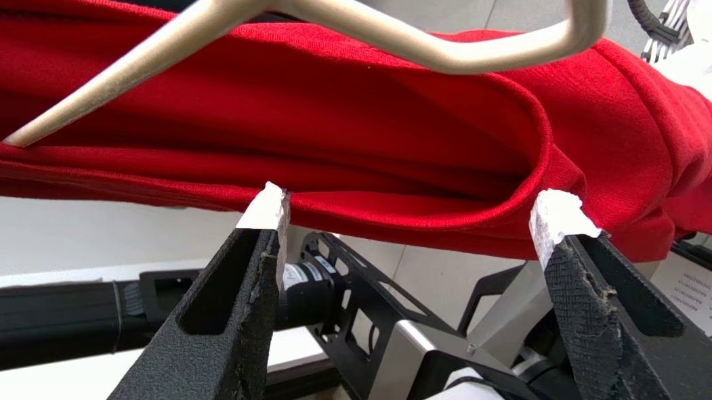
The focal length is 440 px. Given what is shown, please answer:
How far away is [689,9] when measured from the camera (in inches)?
16.22

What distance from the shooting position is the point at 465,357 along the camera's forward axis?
44.5cm

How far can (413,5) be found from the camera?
1275 millimetres

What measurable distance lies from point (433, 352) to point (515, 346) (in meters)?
0.279

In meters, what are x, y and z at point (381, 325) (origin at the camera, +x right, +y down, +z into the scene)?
(0.032, 0.151, 0.521)

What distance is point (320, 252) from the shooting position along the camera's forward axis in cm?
61.5

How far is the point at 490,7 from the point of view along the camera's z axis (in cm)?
104.2

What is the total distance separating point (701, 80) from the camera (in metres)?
0.384

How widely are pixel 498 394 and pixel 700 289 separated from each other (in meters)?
0.269

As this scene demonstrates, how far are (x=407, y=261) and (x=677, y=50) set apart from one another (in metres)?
0.939

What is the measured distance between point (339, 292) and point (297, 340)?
0.826 metres

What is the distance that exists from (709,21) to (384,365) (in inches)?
18.86

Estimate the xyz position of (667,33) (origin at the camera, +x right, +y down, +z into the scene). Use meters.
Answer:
(0.312, -0.167, 0.425)

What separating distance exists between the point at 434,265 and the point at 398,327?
735 millimetres

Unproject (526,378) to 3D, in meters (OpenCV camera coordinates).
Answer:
(0.187, 0.195, 0.461)

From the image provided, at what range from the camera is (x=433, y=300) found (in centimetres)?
119.4

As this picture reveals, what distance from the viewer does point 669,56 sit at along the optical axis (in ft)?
1.406

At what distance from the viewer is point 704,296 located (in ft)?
1.504
